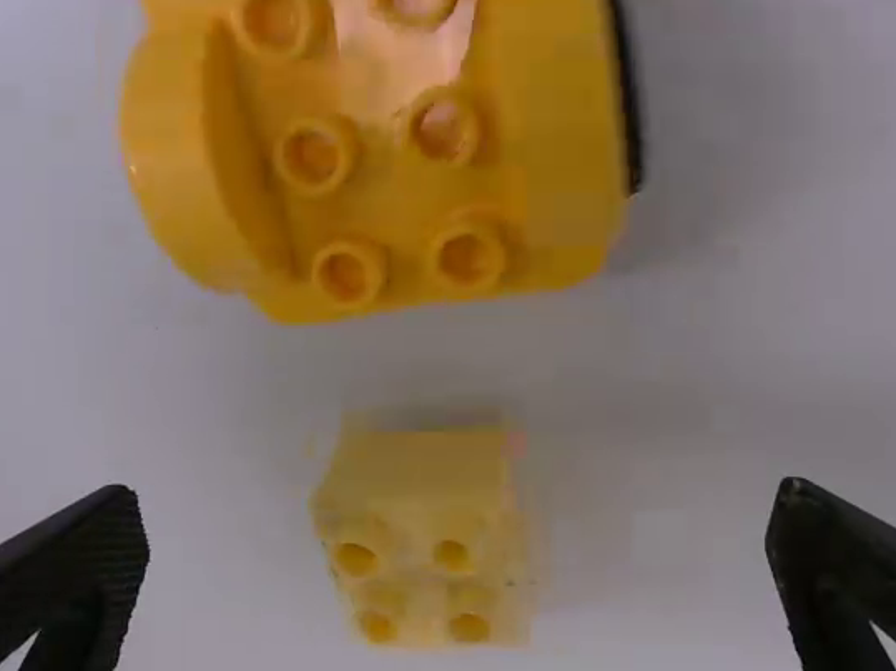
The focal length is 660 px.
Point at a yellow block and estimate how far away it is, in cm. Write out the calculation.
Pixel: (371, 105)
Opposite edges: (124, 107), (611, 37)
Size in pixels = sqrt((611 - 124)**2 + (107 - 37)**2) = 492 px
Actual size ~ 5.0 cm
Distance from the camera = focal length * actual size / size in pixels = 660 * 5.0 / 492 = 6.7 cm
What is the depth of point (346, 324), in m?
0.11
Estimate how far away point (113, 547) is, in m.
0.09
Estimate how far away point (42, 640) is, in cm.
8.1
